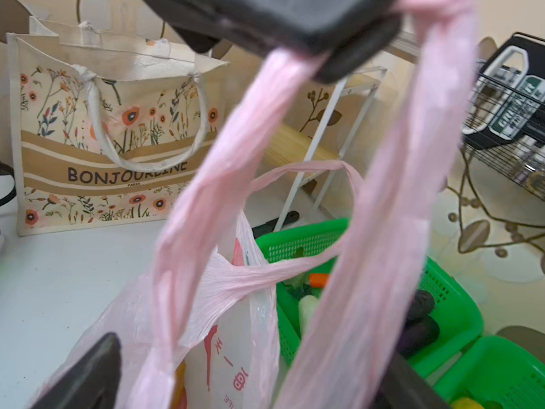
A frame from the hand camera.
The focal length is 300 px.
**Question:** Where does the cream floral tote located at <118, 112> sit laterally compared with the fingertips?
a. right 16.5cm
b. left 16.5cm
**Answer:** b.

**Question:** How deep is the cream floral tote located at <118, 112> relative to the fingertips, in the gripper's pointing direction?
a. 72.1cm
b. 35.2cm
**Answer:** b.

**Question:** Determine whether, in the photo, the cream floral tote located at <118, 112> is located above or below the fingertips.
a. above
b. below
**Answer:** a.

